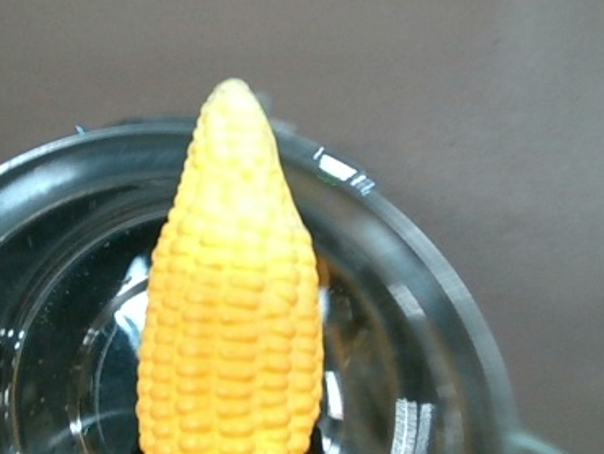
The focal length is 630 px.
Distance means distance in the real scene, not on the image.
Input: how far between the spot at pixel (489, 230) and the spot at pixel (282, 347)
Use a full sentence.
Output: The 3D distance between the spot at pixel (489, 230) and the spot at pixel (282, 347) comes to 22.5 cm.
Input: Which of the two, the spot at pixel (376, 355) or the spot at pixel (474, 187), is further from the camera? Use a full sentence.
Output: When the spot at pixel (376, 355) and the spot at pixel (474, 187) are compared by camera distance, the farther is the spot at pixel (474, 187).
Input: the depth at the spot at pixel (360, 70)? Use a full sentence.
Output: The spot at pixel (360, 70) appears at a camera distance of 33.4 cm.
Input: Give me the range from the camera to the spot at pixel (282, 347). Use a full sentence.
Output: The spot at pixel (282, 347) sits 13.0 cm from the camera.
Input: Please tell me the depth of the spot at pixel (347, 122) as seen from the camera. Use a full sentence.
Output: The estimated depth of the spot at pixel (347, 122) from the camera is 33.3 cm.
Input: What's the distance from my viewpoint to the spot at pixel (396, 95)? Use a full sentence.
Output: The depth at the spot at pixel (396, 95) is 33.3 cm.
